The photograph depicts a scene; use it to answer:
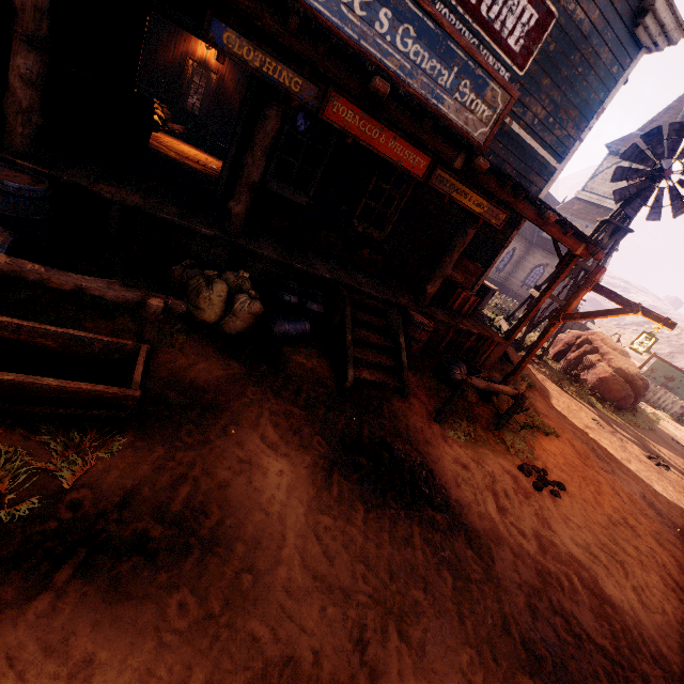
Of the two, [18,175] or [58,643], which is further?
[18,175]

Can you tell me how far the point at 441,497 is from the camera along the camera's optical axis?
4102 mm

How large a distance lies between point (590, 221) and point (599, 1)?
2494 centimetres

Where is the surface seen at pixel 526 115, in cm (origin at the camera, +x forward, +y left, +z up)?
(745, -402, 492)

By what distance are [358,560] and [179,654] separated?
4.80 ft

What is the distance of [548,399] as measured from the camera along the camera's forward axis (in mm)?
9922

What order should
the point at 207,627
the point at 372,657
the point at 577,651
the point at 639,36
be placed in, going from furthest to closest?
the point at 639,36
the point at 577,651
the point at 372,657
the point at 207,627

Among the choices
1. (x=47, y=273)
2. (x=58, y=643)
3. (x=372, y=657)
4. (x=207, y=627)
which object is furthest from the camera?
(x=47, y=273)

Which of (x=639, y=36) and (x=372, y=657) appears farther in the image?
(x=639, y=36)

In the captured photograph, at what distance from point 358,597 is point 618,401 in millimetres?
14393

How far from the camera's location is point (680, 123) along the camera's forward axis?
33.3ft

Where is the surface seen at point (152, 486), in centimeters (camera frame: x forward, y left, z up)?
(262, 145, -111)

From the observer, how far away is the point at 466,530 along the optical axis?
12.6ft

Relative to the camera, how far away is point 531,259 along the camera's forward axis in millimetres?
29969

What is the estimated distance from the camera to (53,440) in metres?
2.49

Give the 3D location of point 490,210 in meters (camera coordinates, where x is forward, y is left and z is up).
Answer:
(6.19, -2.68, 2.39)

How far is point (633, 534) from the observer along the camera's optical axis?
18.2ft

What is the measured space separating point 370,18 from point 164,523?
18.6 feet

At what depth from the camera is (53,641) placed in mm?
1757

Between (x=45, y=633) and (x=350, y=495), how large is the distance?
2347mm

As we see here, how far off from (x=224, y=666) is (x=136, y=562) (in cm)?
82

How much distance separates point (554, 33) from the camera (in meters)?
6.69

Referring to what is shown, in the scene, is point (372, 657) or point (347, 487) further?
point (347, 487)
